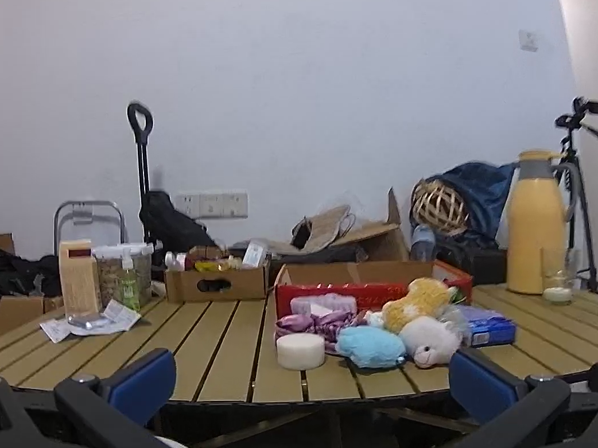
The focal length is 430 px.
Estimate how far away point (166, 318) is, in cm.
75.1
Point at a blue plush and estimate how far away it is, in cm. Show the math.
Position in the image: (371, 349)
Edge pixels: (336, 347), (404, 347)
Apparent size = 404 - 336 = 68 px
Real size: about 8.4 cm
Depth = focal length * real size / apparent size = 430 * 8.4 / 68 = 53.1 cm
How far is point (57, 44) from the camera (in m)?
1.349
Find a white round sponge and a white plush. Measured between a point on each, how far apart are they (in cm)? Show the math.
White round sponge: at (300, 352), depth: about 50.6 cm
White plush: at (428, 341), depth: about 49.5 cm
Offset across the image: about 15.5 cm
Depth offset = 50.6 - 49.5 = 1.1 cm
Straight-line distance = sqrt(offset across the image^2 + depth offset^2) = sqrt(15.5^2 + 1.1^2) = 15.5 cm
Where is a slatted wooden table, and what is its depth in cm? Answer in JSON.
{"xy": [213, 352], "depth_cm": 57.5}
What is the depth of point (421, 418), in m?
0.500
